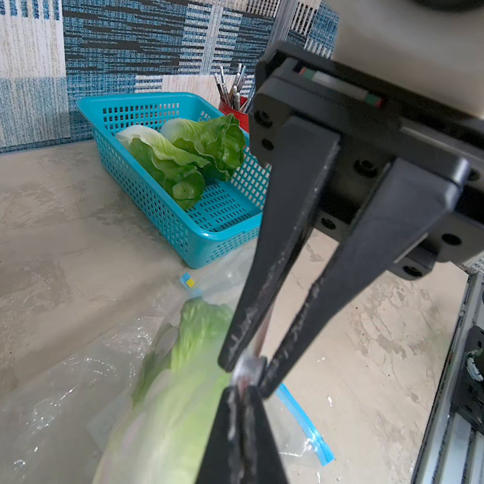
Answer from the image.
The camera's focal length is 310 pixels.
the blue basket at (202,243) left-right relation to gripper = Left.
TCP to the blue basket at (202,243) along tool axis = 0.284 m.
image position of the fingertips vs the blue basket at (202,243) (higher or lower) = Lower.
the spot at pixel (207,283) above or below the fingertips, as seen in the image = Above.
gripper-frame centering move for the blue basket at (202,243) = Left by 0.051 m, down by 0.112 m.
